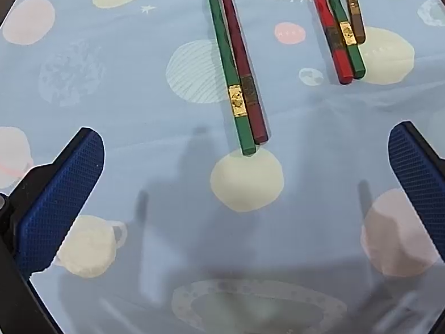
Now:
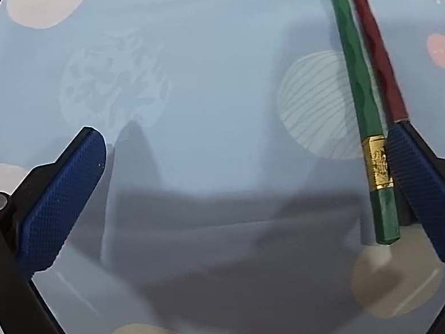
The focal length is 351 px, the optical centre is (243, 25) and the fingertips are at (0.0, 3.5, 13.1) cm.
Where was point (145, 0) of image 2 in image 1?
[91, 22]
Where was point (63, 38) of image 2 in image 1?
[40, 50]
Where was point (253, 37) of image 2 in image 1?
[156, 36]
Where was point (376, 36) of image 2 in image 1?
[235, 28]
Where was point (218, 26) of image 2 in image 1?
[135, 32]
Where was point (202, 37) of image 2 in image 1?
[125, 39]
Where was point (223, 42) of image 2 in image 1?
[137, 41]
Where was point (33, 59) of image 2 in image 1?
[20, 66]
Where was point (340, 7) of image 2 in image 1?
[214, 12]
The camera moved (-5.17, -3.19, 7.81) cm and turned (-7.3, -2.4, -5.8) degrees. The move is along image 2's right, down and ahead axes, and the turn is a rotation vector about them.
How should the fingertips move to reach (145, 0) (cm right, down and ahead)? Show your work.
Same point in image 1: (91, 22)
Lens distortion: noticeable, but triangulation still works here
Corrected for the turn = (91, 22) rotated by (7.3, 2.4, 5.8) degrees = (110, -37)
Parallax in y = -37 - 0 = -37 px
Pixels from centre = -37 - 25 = -62 px
Depth = (focal length · move down - pixels from centre · move ahead) / parallax = (351 · (-3.19) - (-62) · 7.81) / (-37) = (-1119.69 - (-484.22)) / (-37) = -635.47 / (-37) = 17.2 cm
Right of the camera ≈ -5.0 cm
Down from the camera ≈ -1.3 cm
From the fingertips = (right, down, depth) - fingertips = (-5.0, -1.3, 17.2) - (0.0, 3.5, 13.1) = (-5.0, -4.8, 4.1) cm
Is that point where the fingertips would close? no
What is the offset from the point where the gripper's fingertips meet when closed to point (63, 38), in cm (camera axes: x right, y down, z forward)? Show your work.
Same point in image 1: (40, 50)
Lens distortion: noticeable, but triangulation still works here
Corrected for the turn = (40, 50) rotated by (7.3, 2.4, 5.8) degrees = (59, -14)
Parallax in y = -14 - 38 = -52 px
Pixels from centre = -14 - 25 = -39 px
Depth = (focal length · move down - pixels from centre · move ahead) / parallax = (351 · (-3.19) - (-39) · 7.81) / (-52) = (-1119.69 - (-304.59)) / (-52) = -815.1 / (-52) = 15.7 cm
Right of the camera ≈ -8.9 cm
Down from the camera ≈ 0.7 cm
From the fingertips = (right, down, depth) - fingertips = (-8.9, 0.7, 15.7) - (0.0, 3.5, 13.1) = (-8.9, -2.8, 2.6) cm
Is that point where the fingertips would close? no
